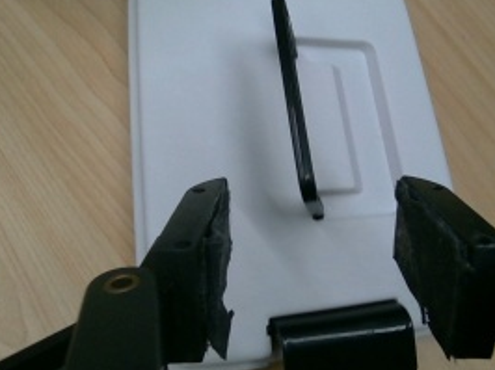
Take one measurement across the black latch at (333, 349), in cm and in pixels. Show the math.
True span ≈ 6.0 cm
Endpoints: (284, 360), (413, 332)
Apparent span = √((413 - 284)² + (360 - 332)²) = 132 px
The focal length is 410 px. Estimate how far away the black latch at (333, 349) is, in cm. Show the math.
Distance from the camera = focal length · true span / apparent span = 410 · 6.0 / 132 = 18.6 cm
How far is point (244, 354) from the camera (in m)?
0.178
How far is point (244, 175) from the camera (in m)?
0.203
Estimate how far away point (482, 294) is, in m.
0.073
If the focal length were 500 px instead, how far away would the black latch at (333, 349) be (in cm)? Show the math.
Distance from the camera = focal length · true span / apparent span = 500 · 6.0 / 132 = 22.7 cm
